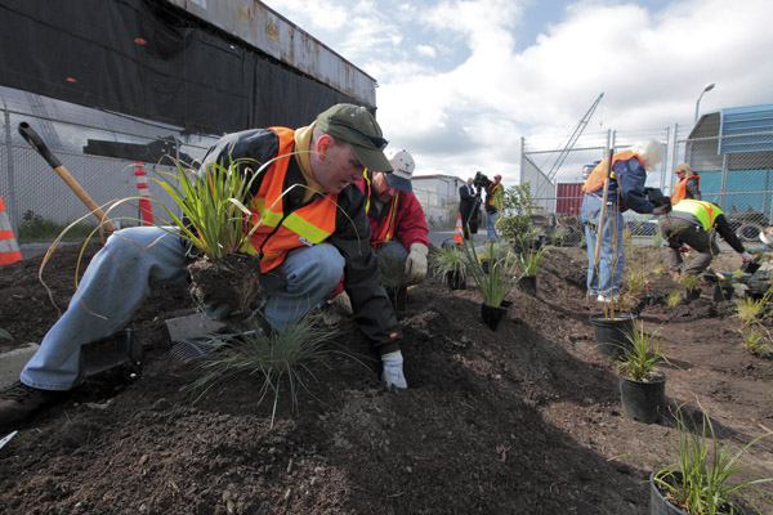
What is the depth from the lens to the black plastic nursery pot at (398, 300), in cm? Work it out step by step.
Edge pixels: (399, 285), (399, 312)
Physical size across the view ≈ 20.6 cm
Size in the image = 312 - 285 = 27 px
Focal length ≈ 380 px
Depth = focal length · physical size / size in the image = 380 · 20.6 / 27 = 289.9 cm
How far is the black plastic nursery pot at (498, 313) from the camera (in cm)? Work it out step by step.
Edge pixels: (480, 308), (511, 308)
Physical size across the view ≈ 22.9 cm
Size in the image = 511 - 480 = 31 px
Depth = focal length · physical size / size in the image = 380 · 22.9 / 31 = 280.7 cm
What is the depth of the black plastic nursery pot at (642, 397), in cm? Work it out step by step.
Edge pixels: (653, 371), (653, 423)
Physical size across the view ≈ 27.8 cm
Size in the image = 423 - 371 = 52 px
Depth = focal length · physical size / size in the image = 380 · 27.8 / 52 = 203.2 cm
